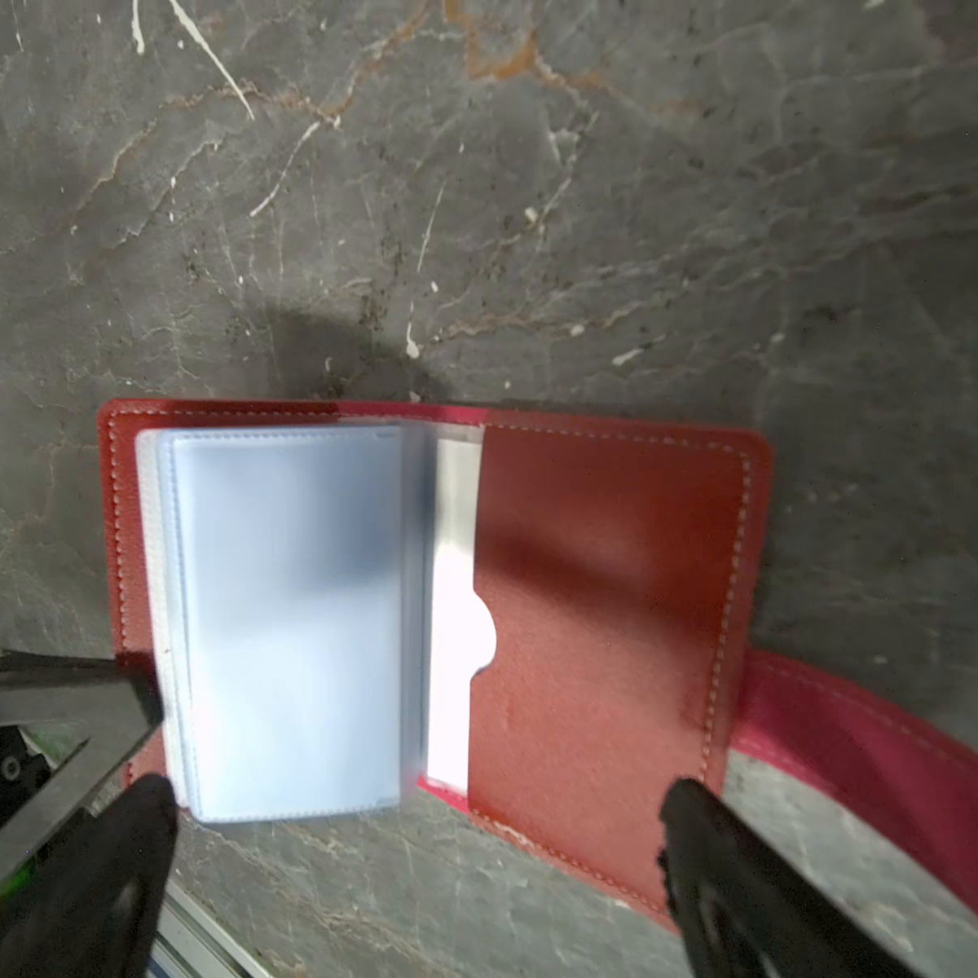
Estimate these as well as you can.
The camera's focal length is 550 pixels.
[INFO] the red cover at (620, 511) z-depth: 114 millimetres
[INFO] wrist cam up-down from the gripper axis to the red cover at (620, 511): up: 32 millimetres
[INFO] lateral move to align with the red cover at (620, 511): right: 43 millimetres
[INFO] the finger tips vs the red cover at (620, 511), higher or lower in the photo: lower
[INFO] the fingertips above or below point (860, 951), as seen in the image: above
